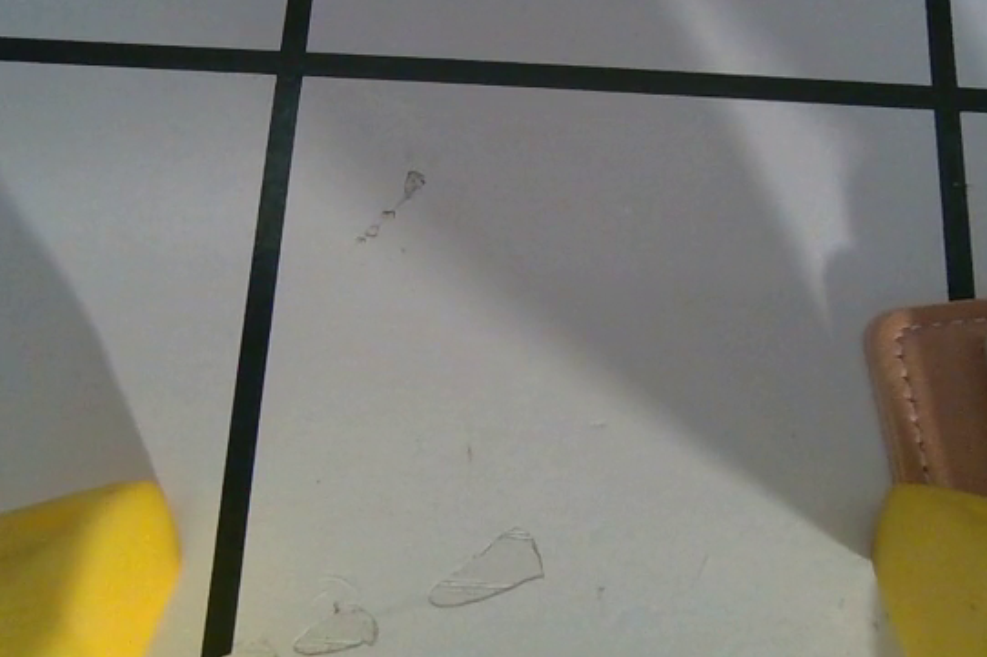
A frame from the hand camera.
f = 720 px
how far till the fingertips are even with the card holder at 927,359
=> 1.3 cm
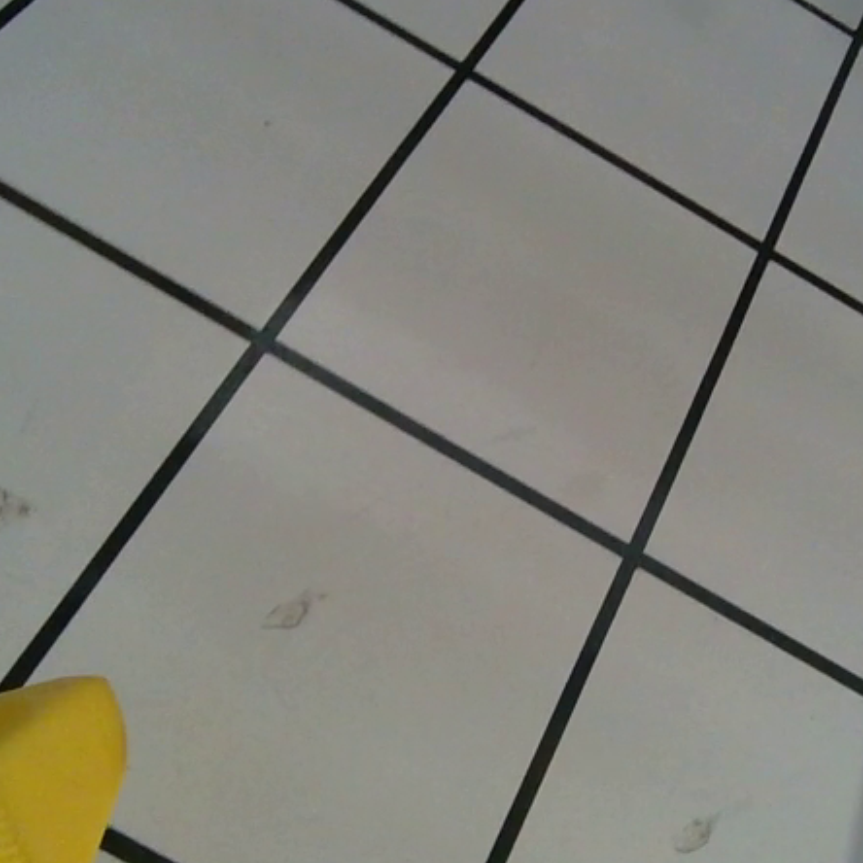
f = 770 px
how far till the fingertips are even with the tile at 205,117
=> 14.0 cm
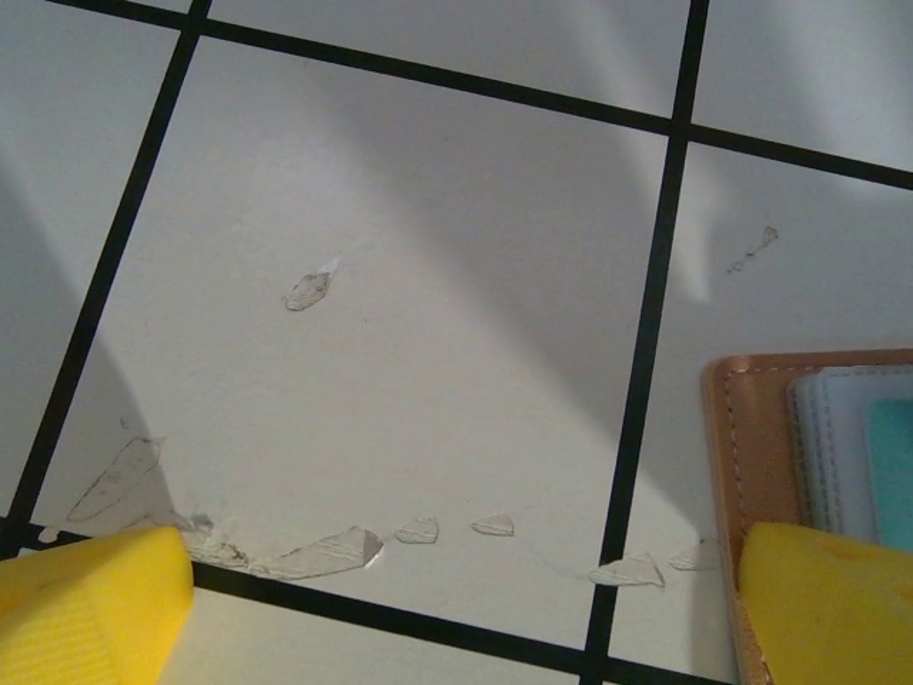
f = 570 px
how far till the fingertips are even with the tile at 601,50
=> 6.0 cm
